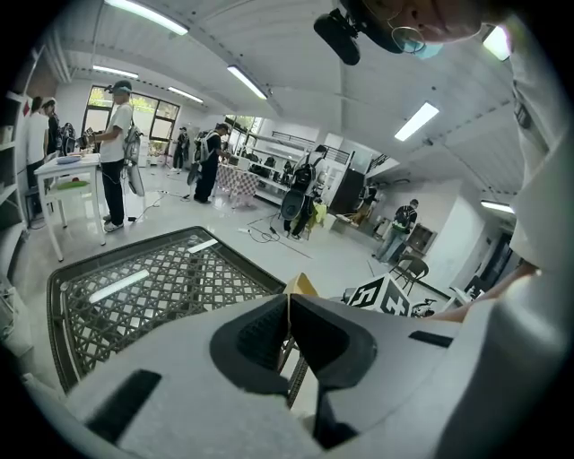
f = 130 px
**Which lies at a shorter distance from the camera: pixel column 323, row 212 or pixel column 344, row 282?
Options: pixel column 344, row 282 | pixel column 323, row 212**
pixel column 344, row 282

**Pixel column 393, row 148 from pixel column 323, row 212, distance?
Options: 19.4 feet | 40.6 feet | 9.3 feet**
9.3 feet

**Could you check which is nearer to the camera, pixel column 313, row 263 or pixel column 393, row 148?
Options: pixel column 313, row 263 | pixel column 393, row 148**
pixel column 313, row 263

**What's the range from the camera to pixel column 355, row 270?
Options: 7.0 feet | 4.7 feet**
7.0 feet

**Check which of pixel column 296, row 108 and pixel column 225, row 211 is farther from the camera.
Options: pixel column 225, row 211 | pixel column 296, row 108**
pixel column 296, row 108

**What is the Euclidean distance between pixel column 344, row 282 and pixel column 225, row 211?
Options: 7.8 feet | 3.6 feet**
7.8 feet

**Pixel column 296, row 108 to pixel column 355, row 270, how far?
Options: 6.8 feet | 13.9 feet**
13.9 feet

